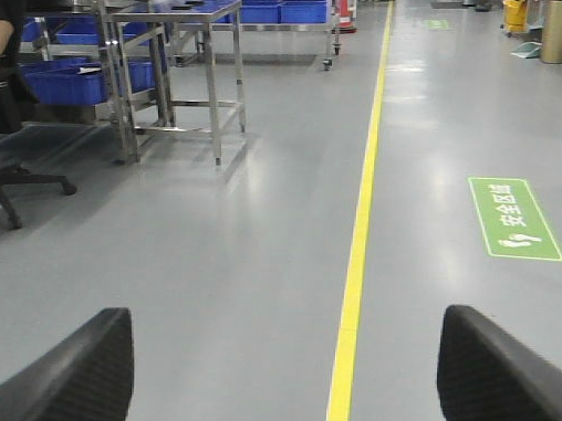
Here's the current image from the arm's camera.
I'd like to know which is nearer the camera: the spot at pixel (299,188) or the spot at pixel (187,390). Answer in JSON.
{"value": "spot at pixel (187,390)"}
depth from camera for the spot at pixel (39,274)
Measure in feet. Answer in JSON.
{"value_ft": 6.7}
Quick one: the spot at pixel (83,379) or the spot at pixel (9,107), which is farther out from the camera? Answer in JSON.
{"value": "spot at pixel (9,107)"}
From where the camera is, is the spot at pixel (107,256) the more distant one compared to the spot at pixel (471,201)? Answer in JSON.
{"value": false}
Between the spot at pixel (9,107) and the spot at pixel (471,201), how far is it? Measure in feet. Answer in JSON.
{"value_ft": 6.8}
